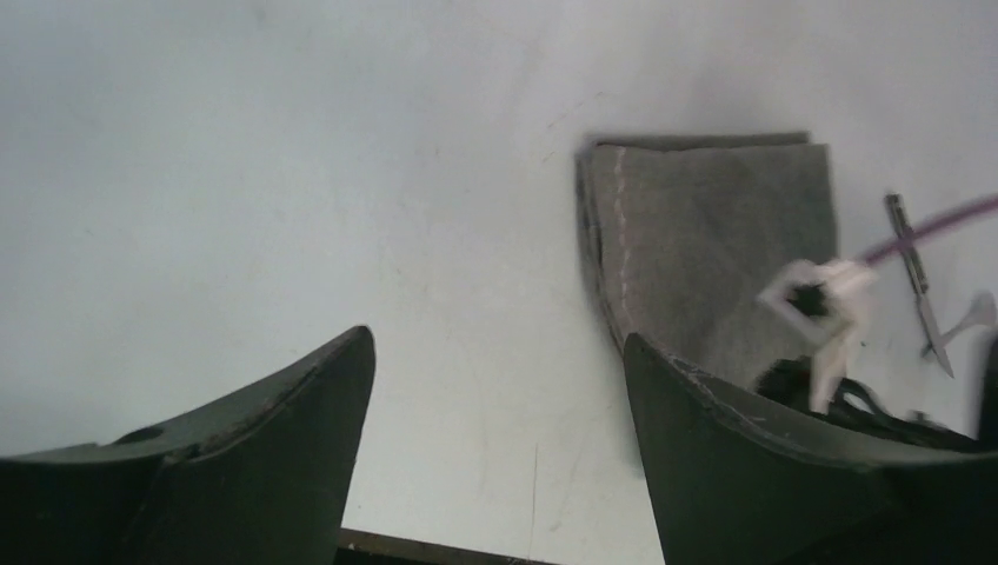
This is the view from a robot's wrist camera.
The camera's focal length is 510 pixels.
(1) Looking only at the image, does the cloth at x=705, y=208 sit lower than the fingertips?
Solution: No.
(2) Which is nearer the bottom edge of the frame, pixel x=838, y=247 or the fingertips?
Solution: The fingertips are closer to the bottom edge than pixel x=838, y=247.
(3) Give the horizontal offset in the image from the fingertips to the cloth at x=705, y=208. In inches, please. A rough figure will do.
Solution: From here, 6 in right.
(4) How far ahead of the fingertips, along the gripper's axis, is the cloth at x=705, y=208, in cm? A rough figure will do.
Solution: Estimated 20 cm.
